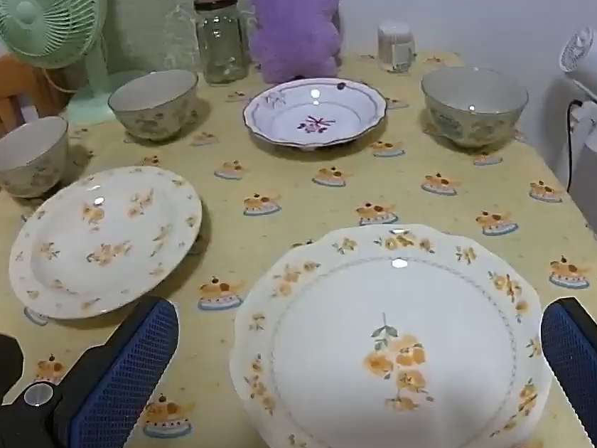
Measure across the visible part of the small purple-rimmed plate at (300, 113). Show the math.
True span ~ 17.4 cm
Opposite edges: (244, 119), (385, 108)
Apparent span = sqrt((385 - 244)**2 + (119 - 108)**2) = 141 px
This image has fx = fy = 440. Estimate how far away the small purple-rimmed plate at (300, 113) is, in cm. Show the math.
Depth = focal length * true span / apparent span = 440 * 17.4 / 141 = 54.3 cm
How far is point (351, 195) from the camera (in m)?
0.442
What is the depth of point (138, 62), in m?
0.730
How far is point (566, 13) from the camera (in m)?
0.764
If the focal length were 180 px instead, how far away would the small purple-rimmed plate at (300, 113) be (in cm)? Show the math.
Depth = focal length * true span / apparent span = 180 * 17.4 / 141 = 22.2 cm
